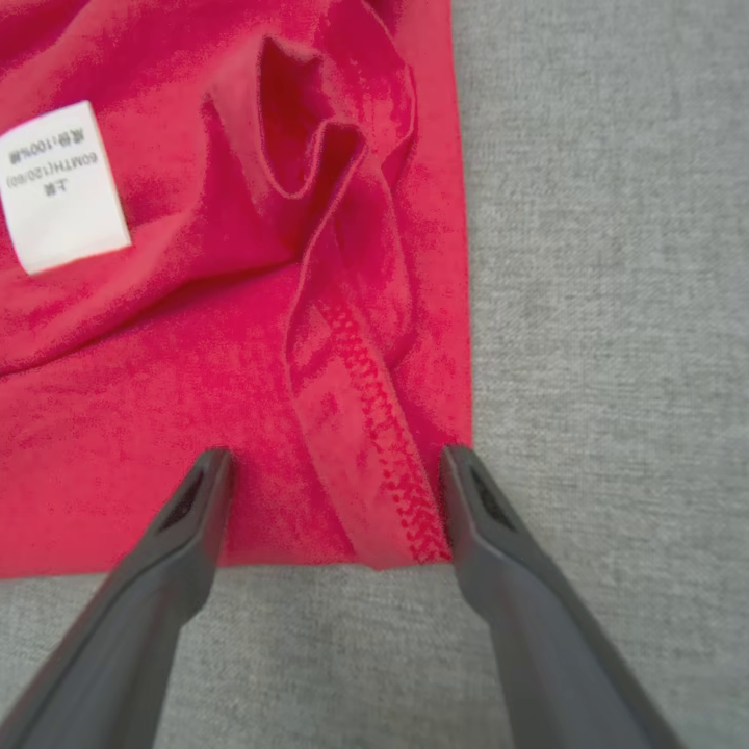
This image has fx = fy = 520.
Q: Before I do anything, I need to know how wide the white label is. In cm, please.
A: About 2.6 cm
